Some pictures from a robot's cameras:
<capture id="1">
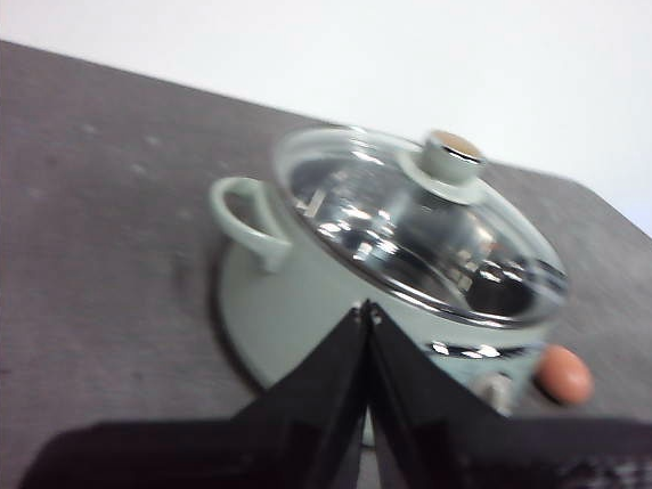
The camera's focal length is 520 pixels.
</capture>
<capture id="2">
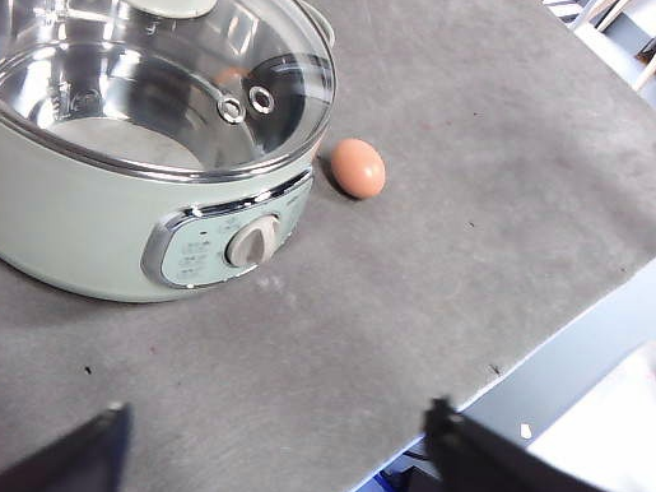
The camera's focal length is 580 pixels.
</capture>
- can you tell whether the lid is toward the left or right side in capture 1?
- right
